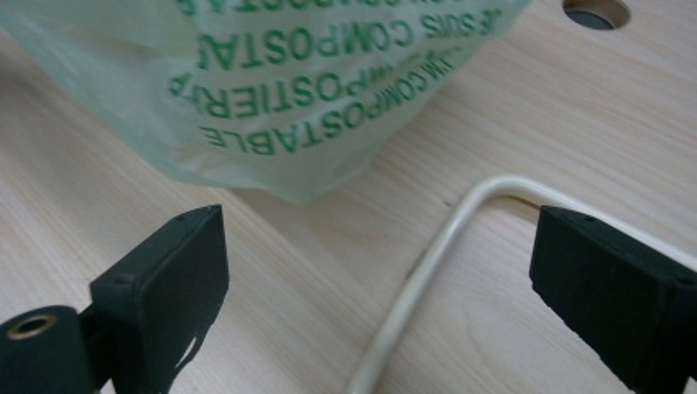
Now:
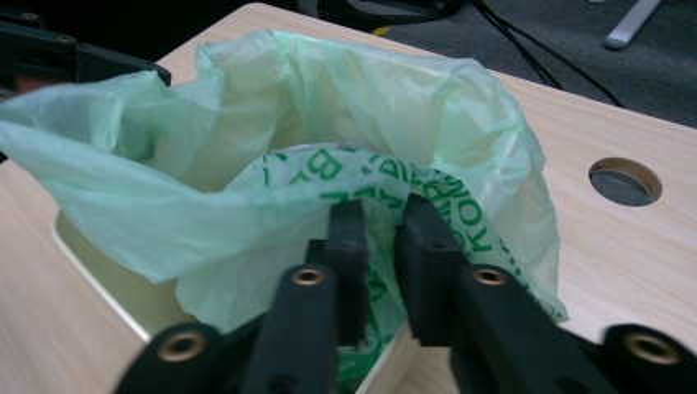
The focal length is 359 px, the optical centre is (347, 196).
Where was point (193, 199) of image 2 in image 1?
out of view
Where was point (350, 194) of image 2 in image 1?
moved
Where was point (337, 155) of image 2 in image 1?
out of view
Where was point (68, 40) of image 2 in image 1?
moved
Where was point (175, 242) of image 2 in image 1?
out of view
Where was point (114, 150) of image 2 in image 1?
out of view
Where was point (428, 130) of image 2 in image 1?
out of view
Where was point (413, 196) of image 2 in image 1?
out of view
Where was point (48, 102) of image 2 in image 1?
out of view
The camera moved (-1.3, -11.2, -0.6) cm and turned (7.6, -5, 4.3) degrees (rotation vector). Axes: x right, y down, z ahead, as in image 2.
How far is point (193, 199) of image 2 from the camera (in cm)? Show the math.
Match in image 1: out of view, so can't triangulate
Depth: about 9.1 cm
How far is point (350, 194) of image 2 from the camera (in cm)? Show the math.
Match in image 1: it moved, so can't triangulate
Depth: about 9.6 cm
